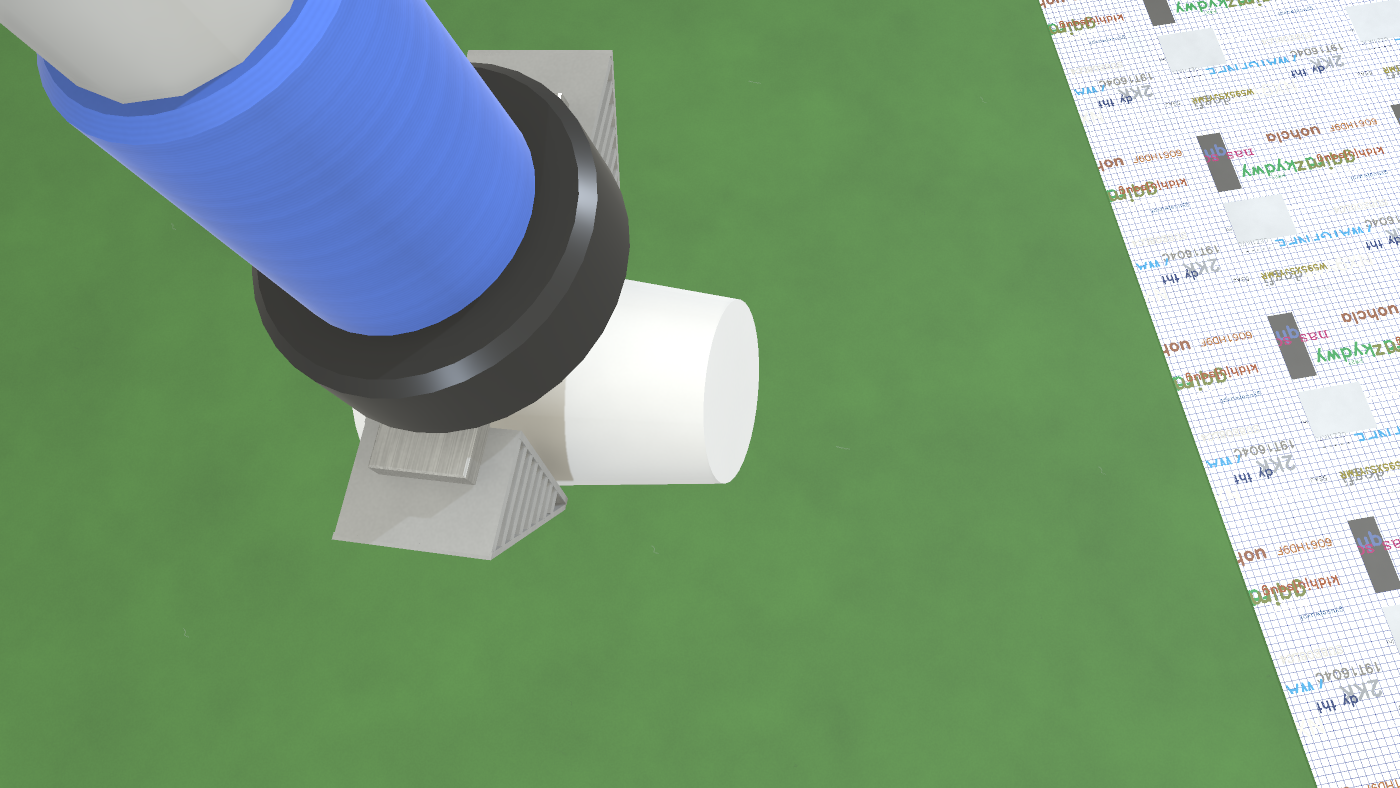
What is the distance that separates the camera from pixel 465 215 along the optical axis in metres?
0.244

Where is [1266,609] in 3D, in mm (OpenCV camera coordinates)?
(612, 233, 1439)

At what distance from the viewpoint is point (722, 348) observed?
0.332 meters

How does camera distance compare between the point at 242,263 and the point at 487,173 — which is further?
the point at 242,263

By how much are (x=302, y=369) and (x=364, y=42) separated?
8.8cm

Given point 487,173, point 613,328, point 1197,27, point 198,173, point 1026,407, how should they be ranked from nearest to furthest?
point 198,173 < point 487,173 < point 613,328 < point 1026,407 < point 1197,27

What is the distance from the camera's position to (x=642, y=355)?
0.326 meters

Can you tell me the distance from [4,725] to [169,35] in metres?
0.504

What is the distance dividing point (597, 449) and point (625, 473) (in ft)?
0.036

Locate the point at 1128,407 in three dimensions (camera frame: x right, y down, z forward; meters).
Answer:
(0.208, 0.007, 0.647)

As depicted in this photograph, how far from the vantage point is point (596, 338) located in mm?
280

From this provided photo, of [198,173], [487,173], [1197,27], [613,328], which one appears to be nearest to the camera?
[198,173]

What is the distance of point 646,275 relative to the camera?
0.676m

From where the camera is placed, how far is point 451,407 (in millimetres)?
270

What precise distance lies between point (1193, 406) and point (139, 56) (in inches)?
58.83

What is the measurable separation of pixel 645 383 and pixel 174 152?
0.473 ft

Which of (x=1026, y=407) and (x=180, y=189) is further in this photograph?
(x=1026, y=407)

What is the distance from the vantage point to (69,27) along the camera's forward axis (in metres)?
0.182

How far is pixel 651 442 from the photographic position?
1.077ft

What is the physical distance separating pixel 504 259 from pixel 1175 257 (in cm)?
148.9

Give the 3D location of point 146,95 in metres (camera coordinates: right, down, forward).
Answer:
(-0.082, -0.044, 0.197)

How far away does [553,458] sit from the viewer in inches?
13.32

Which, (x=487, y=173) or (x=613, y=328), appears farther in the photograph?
(x=613, y=328)
